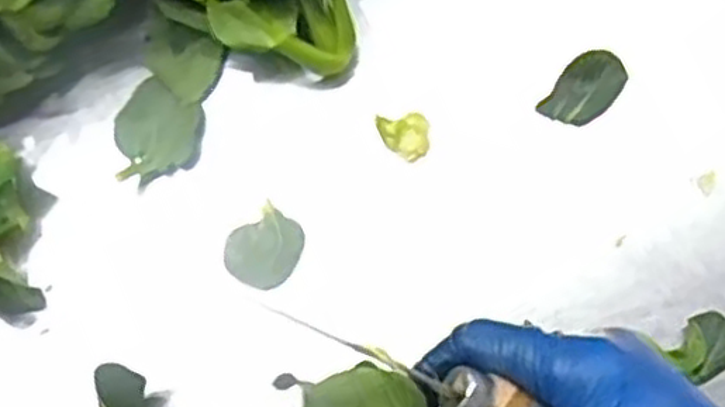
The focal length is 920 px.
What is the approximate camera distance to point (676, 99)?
45.9 cm

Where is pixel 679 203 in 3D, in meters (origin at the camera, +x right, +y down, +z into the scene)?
(0.158, 0.000, 0.448)

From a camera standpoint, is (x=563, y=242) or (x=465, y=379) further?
(x=563, y=242)

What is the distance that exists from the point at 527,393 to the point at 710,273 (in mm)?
193

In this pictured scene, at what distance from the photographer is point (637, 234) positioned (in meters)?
0.447

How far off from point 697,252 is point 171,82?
0.281m

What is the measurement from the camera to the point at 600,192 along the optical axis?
0.454 m

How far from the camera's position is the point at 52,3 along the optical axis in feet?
1.470

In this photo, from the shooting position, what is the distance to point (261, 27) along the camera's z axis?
0.449 m

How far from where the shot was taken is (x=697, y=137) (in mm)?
455

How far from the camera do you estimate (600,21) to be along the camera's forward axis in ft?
1.541

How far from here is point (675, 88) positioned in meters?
0.460

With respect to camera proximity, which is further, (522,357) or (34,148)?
(34,148)

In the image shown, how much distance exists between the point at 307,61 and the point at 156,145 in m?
0.089

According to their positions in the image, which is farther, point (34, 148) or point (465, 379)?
point (34, 148)

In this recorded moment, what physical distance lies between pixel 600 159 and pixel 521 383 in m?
0.200

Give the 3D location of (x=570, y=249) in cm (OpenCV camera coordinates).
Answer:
(10.3, 2.3, 44.8)

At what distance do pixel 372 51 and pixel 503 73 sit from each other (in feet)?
0.229

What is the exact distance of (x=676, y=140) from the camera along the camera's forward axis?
1.502ft

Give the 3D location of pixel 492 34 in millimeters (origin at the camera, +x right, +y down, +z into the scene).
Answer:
(67, -88, 473)
